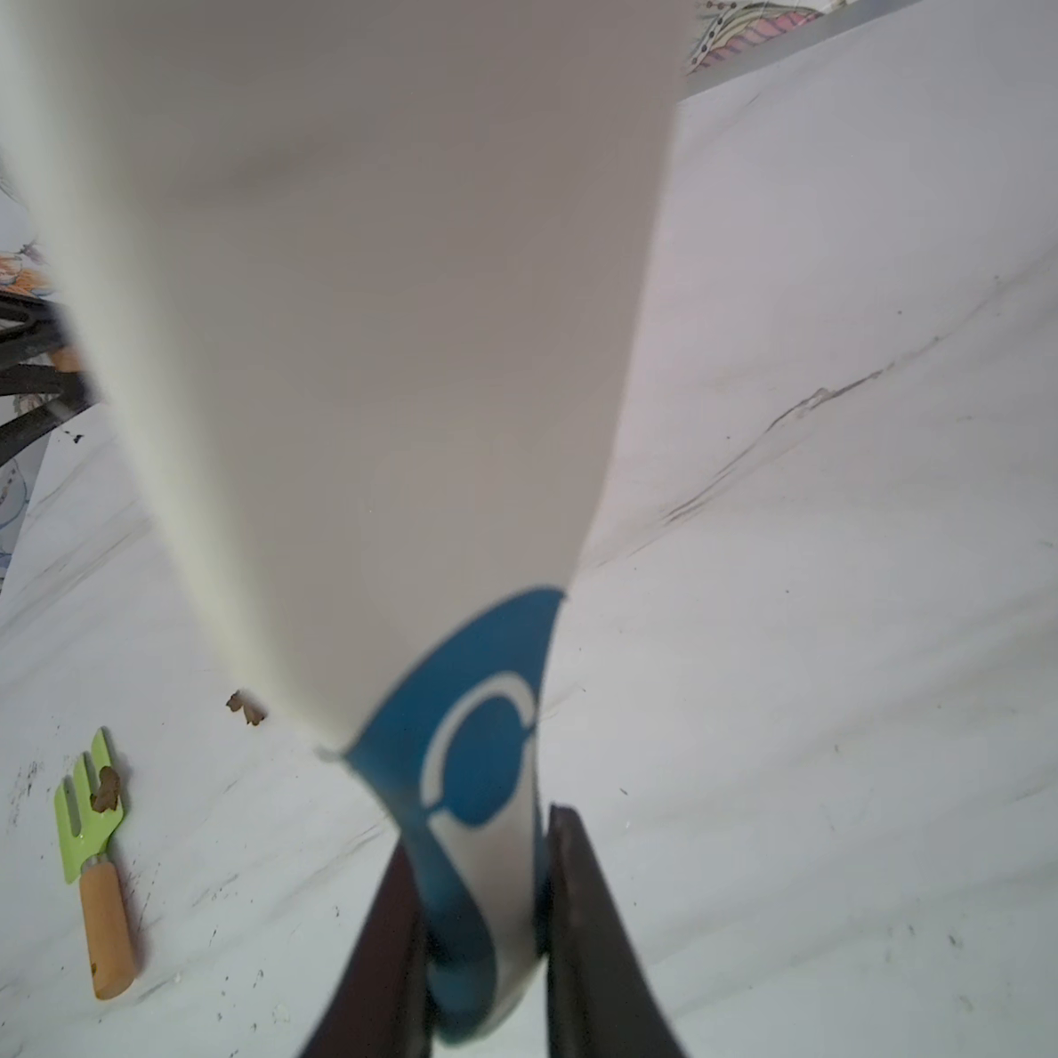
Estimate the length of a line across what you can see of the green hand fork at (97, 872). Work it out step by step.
Physical span ≈ 17.8 cm
Edges: (81, 754), (115, 995)
Span in pixels = √((115 − 81)² + (995 − 754)²) = 243 px
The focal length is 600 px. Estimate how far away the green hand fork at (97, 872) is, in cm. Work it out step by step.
Depth = focal length × physical span ÷ span in pixels = 600 × 17.8 ÷ 243 = 44.0 cm
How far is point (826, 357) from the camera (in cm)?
29.7
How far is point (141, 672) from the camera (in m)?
0.500
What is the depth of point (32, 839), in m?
0.506
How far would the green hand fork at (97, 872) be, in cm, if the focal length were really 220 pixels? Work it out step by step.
Depth = focal length × physical span ÷ span in pixels = 220 × 17.8 ÷ 243 = 16.1 cm
